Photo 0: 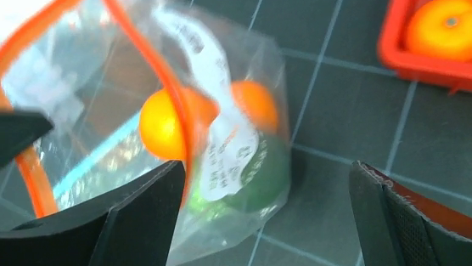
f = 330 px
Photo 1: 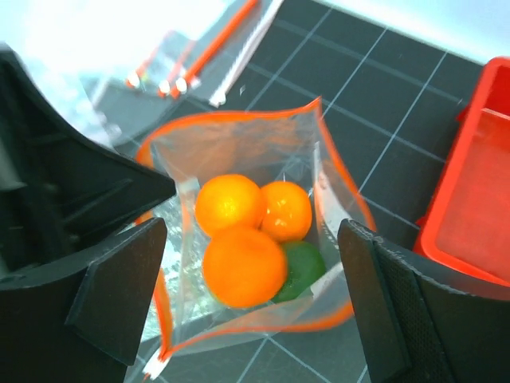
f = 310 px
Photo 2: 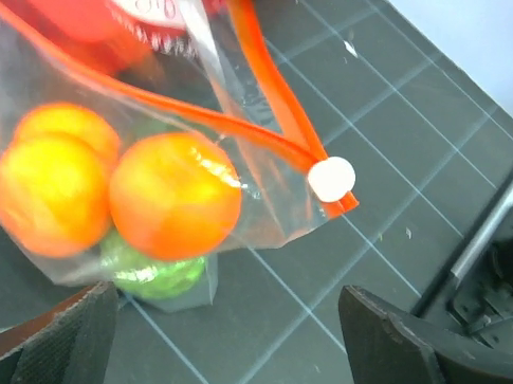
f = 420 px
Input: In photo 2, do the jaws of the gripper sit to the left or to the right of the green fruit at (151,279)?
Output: right
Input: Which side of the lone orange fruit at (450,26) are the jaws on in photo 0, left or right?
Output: left
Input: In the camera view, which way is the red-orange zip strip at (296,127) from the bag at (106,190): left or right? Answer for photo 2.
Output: right
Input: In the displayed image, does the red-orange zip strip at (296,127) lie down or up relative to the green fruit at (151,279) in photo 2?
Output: up
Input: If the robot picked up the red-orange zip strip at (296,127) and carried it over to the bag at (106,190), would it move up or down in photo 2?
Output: down
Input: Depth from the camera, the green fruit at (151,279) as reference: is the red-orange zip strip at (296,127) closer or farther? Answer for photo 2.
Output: closer
